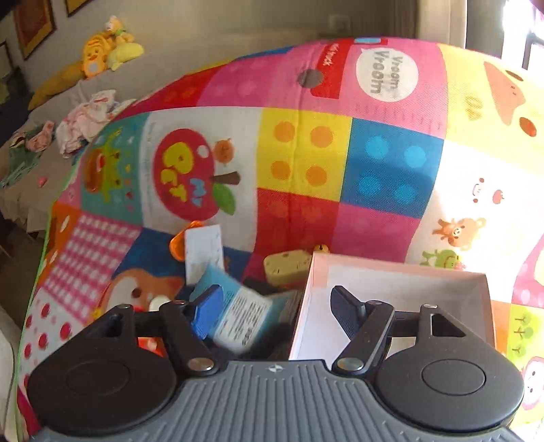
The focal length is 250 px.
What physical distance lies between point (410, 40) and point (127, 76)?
3.691ft

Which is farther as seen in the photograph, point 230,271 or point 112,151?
point 112,151

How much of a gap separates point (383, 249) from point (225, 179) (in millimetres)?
216

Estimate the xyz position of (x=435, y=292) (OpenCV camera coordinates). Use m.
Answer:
(0.179, 0.071, 0.236)

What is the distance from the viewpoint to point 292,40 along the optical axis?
682mm

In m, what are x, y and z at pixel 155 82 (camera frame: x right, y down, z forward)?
(-0.496, -0.608, 0.834)

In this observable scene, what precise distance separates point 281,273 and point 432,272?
167 mm

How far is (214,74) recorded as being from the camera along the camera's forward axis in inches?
11.88

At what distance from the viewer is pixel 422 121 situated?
0.210 meters

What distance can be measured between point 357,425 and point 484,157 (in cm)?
28.5

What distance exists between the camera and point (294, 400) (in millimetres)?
45

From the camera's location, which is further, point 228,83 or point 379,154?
point 228,83

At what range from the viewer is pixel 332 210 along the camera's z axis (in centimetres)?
28.7

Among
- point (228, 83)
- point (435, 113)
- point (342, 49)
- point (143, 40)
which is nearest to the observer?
point (435, 113)

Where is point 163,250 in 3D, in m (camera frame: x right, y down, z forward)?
(-0.166, 0.032, 0.351)

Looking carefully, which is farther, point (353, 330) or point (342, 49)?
point (342, 49)

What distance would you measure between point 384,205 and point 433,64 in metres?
0.182

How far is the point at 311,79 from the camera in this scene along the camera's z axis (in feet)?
0.801

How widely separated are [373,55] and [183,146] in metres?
0.264

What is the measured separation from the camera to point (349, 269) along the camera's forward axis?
0.241m

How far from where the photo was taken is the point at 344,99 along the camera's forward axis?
0.765 feet

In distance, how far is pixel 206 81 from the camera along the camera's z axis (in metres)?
0.302

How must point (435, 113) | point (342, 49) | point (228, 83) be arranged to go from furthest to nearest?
point (228, 83), point (342, 49), point (435, 113)
